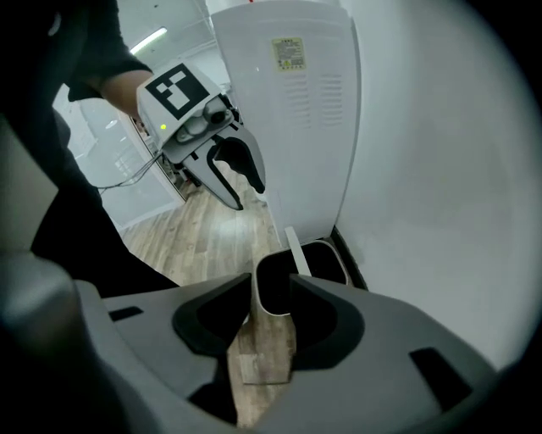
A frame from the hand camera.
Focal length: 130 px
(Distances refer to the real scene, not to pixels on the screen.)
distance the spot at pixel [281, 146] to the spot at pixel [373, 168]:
24 cm
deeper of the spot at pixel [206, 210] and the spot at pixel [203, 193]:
the spot at pixel [203, 193]
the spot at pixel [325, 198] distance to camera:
44 cm
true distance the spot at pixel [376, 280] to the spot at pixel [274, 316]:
43 cm
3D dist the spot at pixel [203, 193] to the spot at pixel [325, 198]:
124 cm
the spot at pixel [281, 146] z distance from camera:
28 cm
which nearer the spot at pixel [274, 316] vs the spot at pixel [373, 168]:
the spot at pixel [373, 168]
